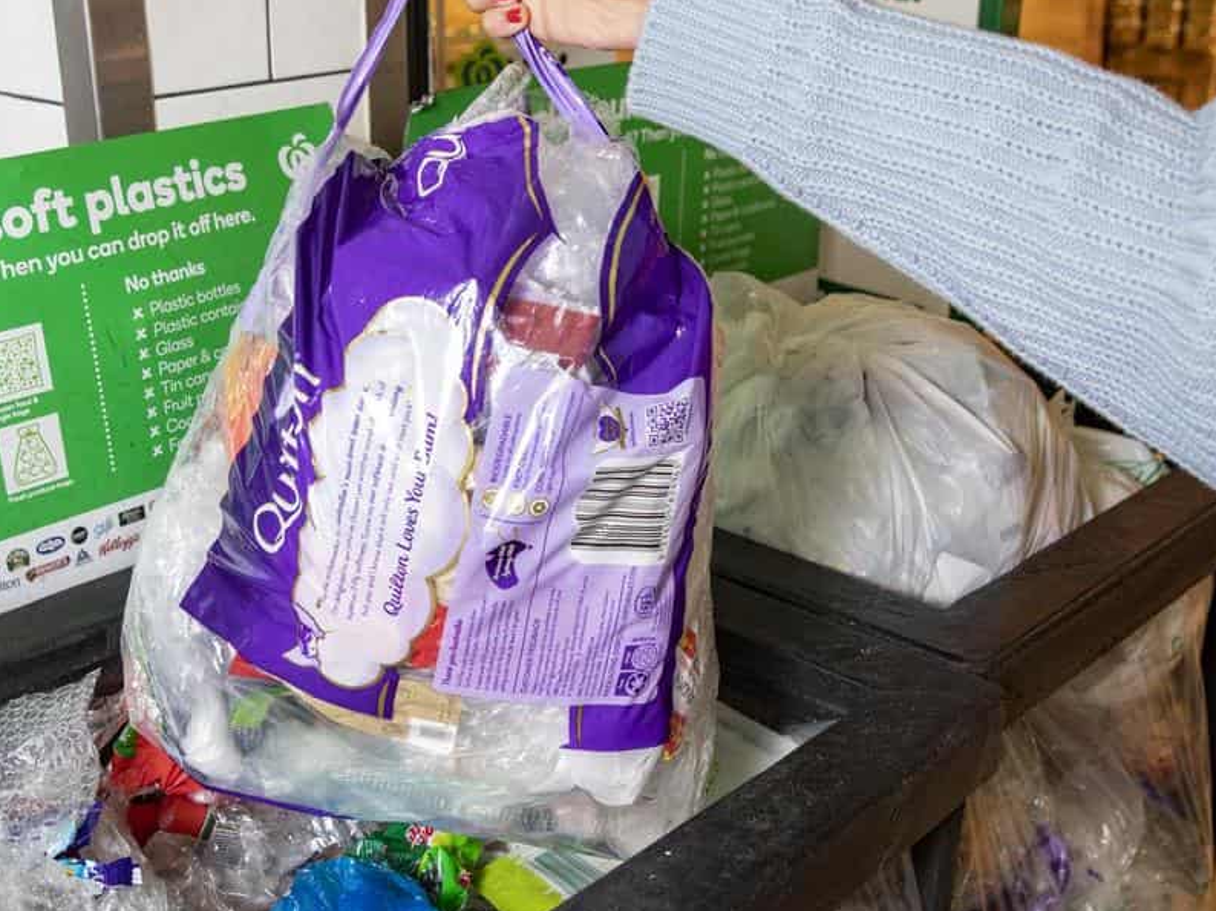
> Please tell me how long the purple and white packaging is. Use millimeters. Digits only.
430
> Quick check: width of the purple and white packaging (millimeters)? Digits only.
294
